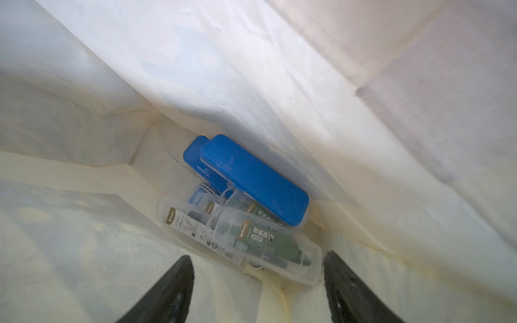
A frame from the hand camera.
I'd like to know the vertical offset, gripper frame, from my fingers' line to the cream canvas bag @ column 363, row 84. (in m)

Just 0.082 m up.

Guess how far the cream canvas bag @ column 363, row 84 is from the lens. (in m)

I'd say 0.058 m.

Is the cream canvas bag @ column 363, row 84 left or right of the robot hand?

right

